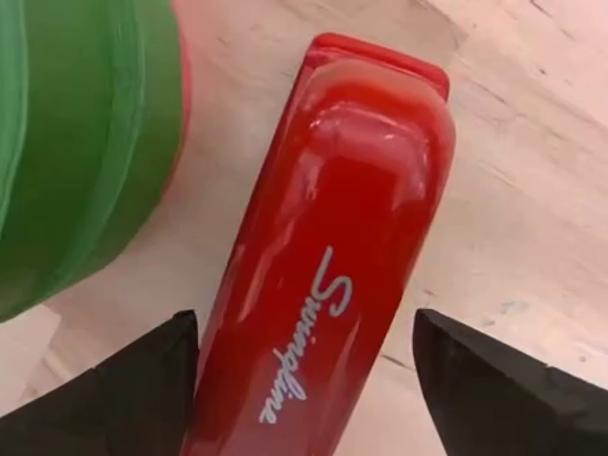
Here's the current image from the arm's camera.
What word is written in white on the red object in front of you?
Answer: Swingline
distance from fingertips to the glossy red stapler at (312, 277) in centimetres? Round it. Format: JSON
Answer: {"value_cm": 4}
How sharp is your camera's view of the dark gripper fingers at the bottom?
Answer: Blurry and out of focus
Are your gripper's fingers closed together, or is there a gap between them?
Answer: There is an open gap between them.
